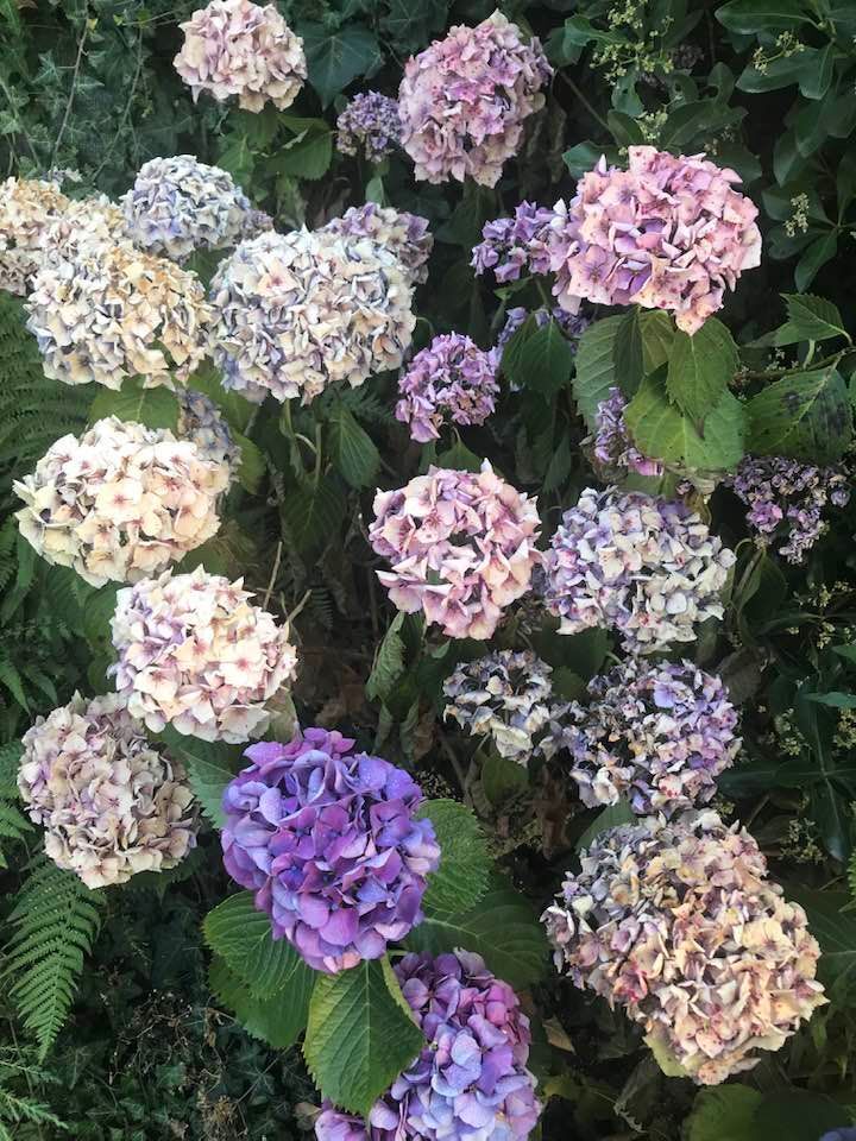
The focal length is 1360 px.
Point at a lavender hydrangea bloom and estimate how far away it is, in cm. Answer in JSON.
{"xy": [328, 848], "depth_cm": 90.9}
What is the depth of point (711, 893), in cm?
101.0
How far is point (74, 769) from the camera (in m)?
1.20
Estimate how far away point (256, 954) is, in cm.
99.7
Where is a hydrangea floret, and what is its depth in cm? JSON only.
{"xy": [690, 941], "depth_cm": 97.8}
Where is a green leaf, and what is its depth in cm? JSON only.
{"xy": [359, 1035], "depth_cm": 96.7}
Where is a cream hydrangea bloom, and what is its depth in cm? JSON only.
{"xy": [119, 502], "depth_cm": 104.2}
